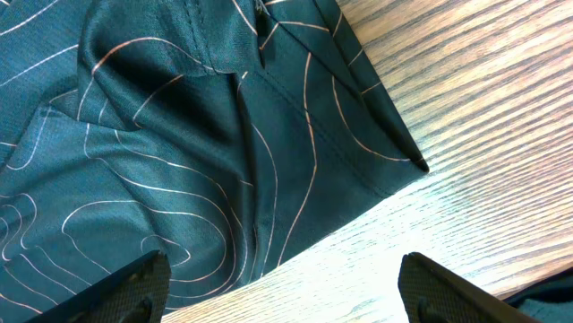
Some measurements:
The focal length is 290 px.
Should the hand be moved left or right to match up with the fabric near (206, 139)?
left

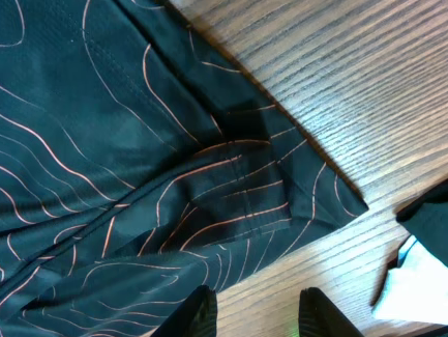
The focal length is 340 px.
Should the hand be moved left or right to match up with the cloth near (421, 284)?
right

